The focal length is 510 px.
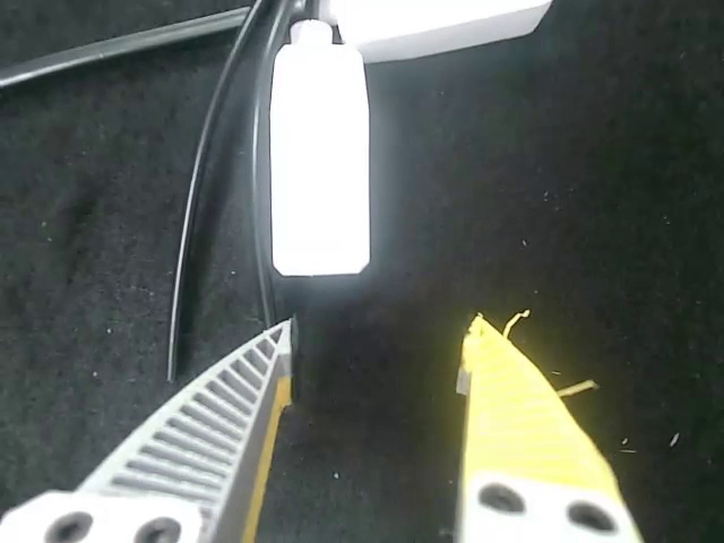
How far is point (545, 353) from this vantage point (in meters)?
0.141

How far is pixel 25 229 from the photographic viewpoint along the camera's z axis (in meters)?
0.140

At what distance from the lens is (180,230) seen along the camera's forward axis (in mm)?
140

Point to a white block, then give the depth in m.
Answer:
[434,20], 0.116 m

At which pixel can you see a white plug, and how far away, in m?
(321, 158), 0.110 m

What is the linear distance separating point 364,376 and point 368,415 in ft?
0.036

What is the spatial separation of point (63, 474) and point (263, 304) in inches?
2.93

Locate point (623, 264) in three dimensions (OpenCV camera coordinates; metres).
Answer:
(0.074, 0.000, 0.140)

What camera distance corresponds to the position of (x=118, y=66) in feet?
0.452

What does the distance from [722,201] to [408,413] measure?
0.335 feet

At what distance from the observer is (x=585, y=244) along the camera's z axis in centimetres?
13.9

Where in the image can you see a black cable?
(197, 178)

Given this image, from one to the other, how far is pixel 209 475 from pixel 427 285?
7.7 cm

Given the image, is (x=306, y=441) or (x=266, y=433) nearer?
(x=266, y=433)

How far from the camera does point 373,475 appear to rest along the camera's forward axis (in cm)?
14.2

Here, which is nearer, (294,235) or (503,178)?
(294,235)

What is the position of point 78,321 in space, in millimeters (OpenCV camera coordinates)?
(-74, 16, 141)

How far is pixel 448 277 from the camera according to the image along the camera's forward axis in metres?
0.140

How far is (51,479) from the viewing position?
0.469 feet
